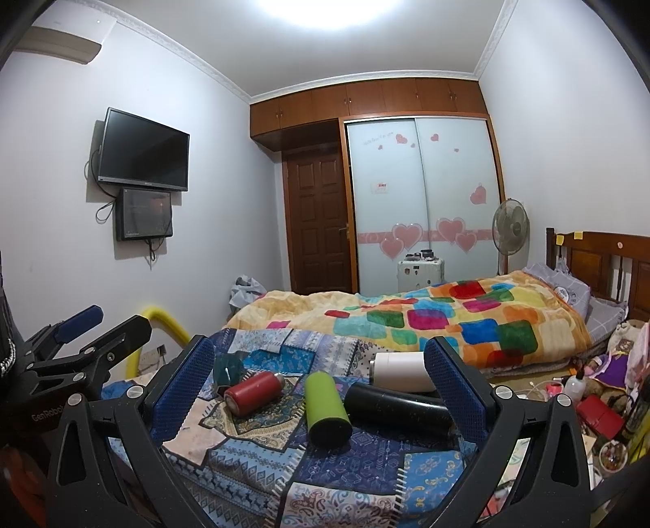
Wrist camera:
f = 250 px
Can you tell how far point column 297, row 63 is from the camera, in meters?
roughly 1.759 meters

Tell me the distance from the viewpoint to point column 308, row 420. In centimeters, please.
roughly 33.2 centimeters

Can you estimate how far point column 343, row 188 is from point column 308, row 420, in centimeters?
roughly 283.0 centimeters

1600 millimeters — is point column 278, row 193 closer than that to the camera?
no

